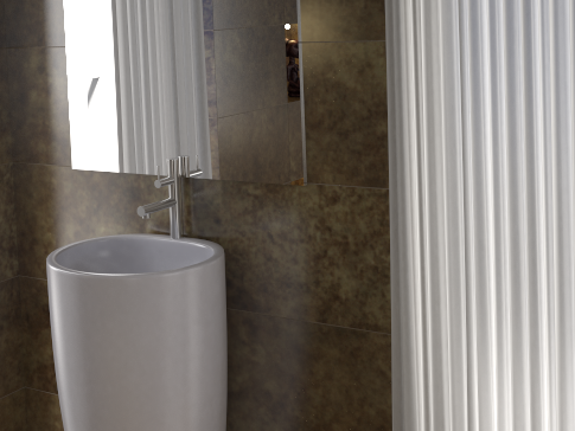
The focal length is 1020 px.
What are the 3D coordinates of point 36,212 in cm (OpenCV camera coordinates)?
(-77, -1, 310)

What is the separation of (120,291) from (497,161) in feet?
3.00

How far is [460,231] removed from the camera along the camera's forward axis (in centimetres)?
244

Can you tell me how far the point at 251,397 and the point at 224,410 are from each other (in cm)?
13

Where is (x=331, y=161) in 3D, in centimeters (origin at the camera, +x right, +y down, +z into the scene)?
(11, -14, 258)

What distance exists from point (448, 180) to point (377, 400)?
2.00ft

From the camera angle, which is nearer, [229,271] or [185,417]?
[185,417]

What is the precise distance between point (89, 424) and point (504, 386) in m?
0.98

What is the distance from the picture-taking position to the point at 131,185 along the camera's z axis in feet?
9.53

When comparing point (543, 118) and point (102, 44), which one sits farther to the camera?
point (102, 44)

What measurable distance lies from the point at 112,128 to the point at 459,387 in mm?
1156

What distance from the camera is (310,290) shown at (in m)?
2.69

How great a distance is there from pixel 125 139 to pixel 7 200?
1.64 ft

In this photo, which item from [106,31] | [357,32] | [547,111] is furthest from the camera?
[106,31]

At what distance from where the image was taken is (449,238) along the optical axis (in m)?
2.42

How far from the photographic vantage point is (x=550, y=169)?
2317mm

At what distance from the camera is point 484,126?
2371 mm

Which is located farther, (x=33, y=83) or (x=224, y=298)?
(x=33, y=83)

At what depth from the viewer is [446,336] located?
8.26 feet

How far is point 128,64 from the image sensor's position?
2.82m

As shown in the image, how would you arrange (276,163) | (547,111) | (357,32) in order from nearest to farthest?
(547,111), (357,32), (276,163)

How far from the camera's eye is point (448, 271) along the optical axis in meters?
2.44

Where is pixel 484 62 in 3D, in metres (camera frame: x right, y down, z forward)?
(0.44, -0.35, 2.34)
